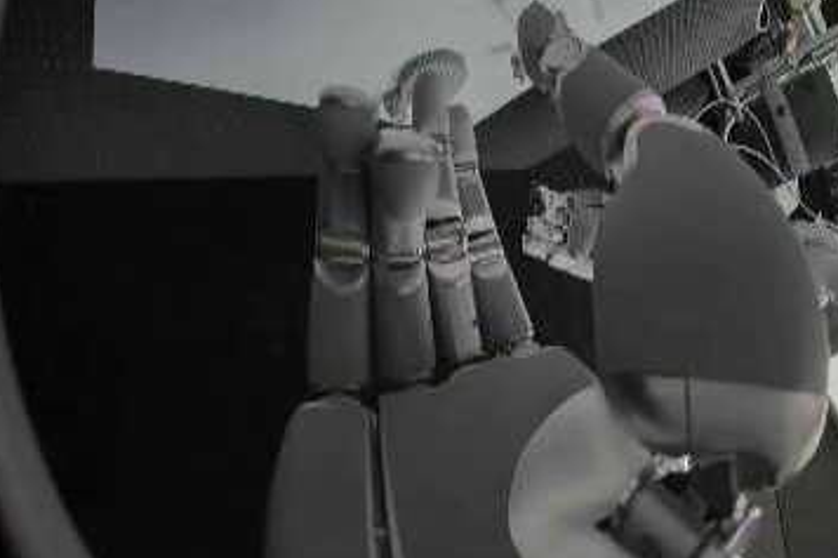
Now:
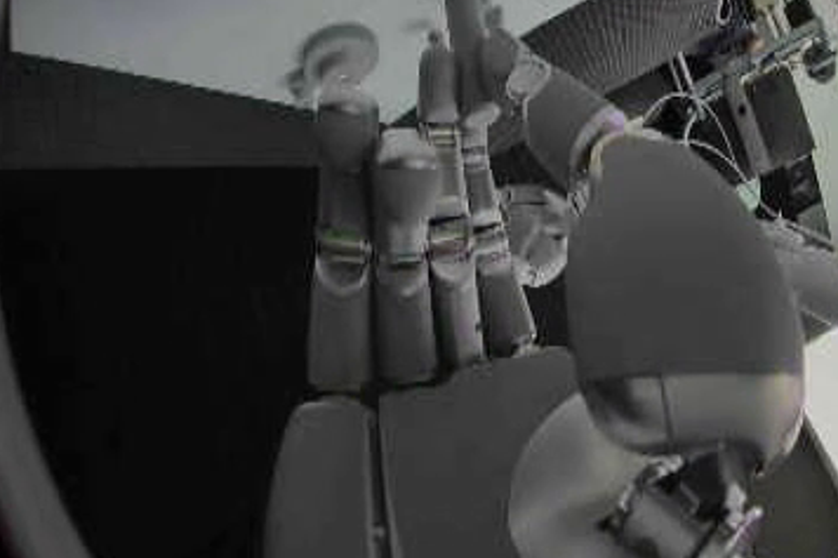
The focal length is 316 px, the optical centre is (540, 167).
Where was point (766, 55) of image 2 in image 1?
[803, 54]
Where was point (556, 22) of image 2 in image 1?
[616, 39]
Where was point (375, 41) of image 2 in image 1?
[464, 63]
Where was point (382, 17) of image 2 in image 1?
[472, 43]
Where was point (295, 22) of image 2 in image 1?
[396, 48]
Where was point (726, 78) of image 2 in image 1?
[764, 79]
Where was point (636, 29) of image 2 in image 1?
[683, 41]
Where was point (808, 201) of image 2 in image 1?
out of view
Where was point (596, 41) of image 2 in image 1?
[647, 54]
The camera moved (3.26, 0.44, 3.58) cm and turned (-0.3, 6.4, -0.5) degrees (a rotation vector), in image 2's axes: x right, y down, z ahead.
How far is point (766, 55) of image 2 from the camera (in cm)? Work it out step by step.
In image 1: (803, 54)
Lens distortion: too large to triangulate
Depth by eye ≈ 107.2 cm
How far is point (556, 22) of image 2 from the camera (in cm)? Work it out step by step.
In image 1: (616, 39)
Lens distortion: too large to triangulate
Depth by eye ≈ 34.0 cm
